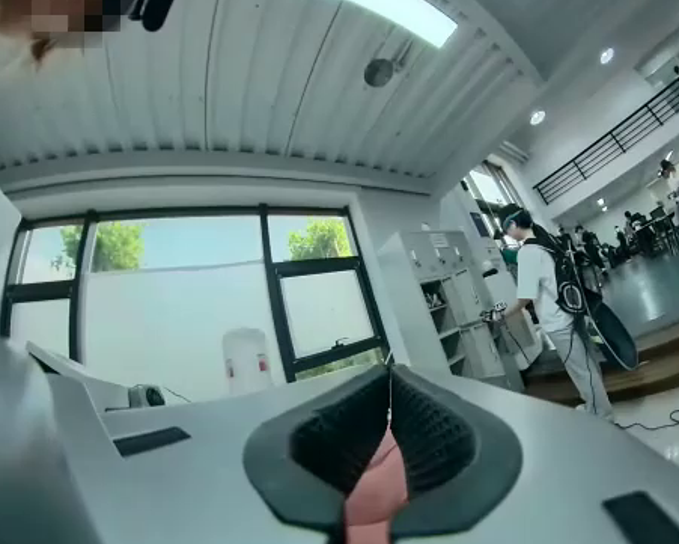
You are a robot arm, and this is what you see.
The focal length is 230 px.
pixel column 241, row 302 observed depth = 2.00m
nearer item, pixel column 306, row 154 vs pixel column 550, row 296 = pixel column 550, row 296
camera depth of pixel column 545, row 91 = 1.23m
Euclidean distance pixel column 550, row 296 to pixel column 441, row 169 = 2.33m
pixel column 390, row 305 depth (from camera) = 2.07m
